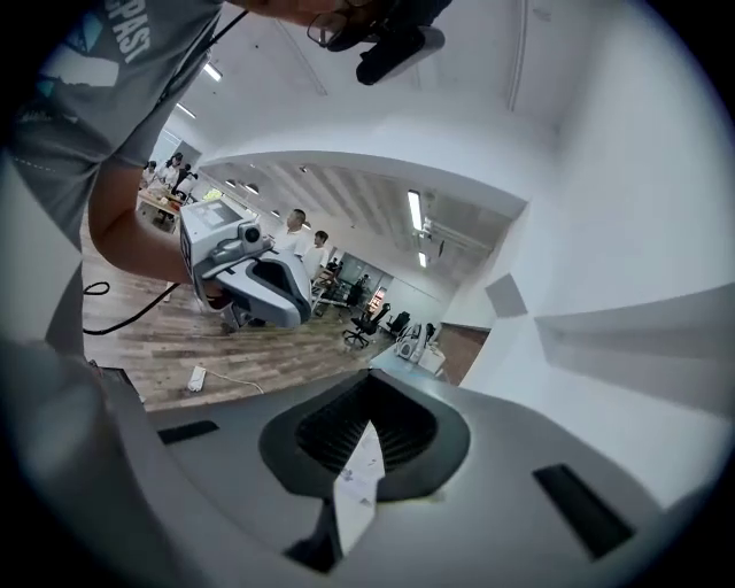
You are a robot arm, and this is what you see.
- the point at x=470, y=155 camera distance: 2.9 ft
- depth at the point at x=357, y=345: 12.1 ft
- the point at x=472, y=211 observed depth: 8.4 ft
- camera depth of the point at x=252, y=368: 4.6 ft
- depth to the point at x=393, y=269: 16.5 ft
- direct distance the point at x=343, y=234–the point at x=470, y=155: 16.6 ft
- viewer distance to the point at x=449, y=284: 14.8 ft
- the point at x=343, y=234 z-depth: 18.4 ft
